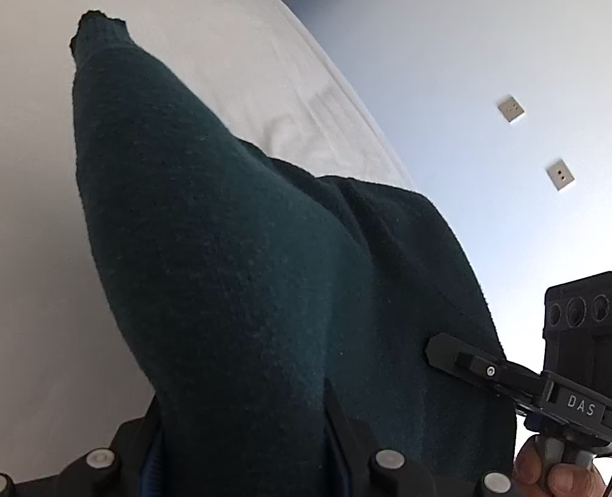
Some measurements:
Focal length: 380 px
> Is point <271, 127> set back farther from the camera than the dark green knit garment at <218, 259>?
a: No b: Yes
b: Yes
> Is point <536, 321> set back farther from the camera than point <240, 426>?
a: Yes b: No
a: Yes
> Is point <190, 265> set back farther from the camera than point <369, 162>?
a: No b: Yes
a: No
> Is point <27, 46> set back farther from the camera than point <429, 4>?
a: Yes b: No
b: No
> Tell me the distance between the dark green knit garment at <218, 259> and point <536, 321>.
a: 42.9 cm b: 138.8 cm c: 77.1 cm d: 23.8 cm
b: 138.8 cm
